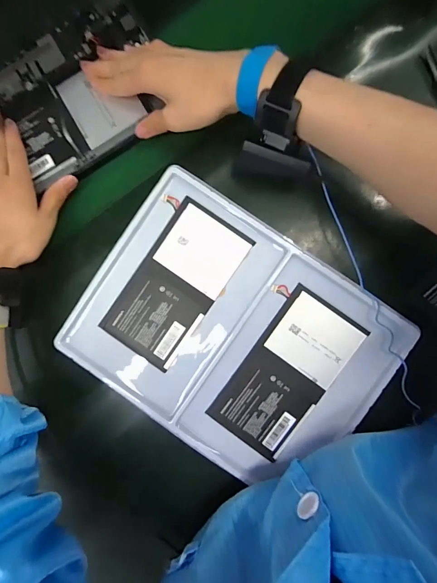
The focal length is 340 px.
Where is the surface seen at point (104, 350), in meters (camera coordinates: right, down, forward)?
(-0.125, 0.065, 0.375)

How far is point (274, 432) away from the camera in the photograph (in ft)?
1.20

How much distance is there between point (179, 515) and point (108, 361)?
185mm

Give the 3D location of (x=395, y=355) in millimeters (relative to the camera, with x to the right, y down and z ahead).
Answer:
(183, 66, 351)

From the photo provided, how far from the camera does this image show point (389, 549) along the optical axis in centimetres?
19.8

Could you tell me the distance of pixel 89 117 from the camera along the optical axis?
36.9cm

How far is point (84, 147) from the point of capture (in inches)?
14.45

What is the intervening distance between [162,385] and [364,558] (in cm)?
23.7

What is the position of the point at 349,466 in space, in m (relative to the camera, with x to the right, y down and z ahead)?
(0.102, 0.136, 0.264)

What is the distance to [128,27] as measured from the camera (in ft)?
1.21

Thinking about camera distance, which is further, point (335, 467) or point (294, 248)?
point (294, 248)

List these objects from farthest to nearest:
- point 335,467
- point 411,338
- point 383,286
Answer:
point 383,286, point 411,338, point 335,467

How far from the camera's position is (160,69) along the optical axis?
11.76 inches

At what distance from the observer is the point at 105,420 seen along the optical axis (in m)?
0.40

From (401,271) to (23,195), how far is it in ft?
1.32

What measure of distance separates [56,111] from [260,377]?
365 millimetres

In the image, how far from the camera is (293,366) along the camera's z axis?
367 mm

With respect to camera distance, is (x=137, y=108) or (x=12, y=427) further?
(x=137, y=108)

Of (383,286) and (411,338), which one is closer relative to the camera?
(411,338)

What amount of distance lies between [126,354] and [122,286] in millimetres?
75

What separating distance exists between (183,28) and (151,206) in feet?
0.68

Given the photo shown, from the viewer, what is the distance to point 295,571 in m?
0.19

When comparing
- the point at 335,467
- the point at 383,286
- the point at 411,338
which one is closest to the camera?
the point at 335,467
